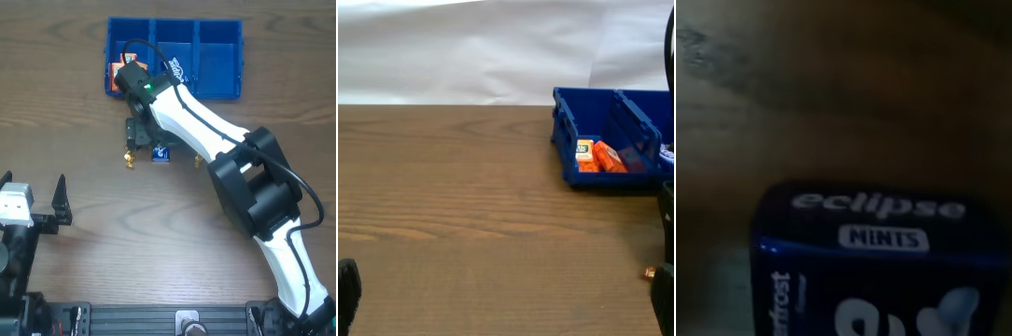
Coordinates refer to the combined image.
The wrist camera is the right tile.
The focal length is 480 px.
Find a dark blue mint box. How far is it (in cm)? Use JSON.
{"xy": [878, 311], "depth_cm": 7.0}
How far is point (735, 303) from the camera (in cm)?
9.6
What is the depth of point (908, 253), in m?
0.068
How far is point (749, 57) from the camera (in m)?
0.080
